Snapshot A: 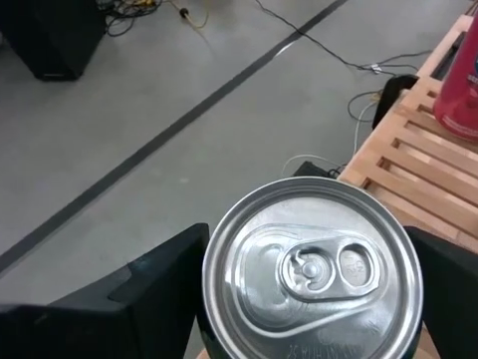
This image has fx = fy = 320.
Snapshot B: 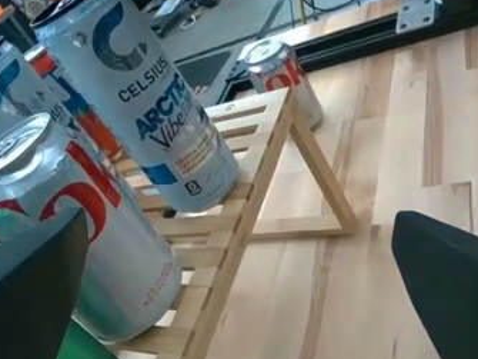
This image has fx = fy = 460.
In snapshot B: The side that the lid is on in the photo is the left.
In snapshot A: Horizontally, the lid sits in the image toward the right.
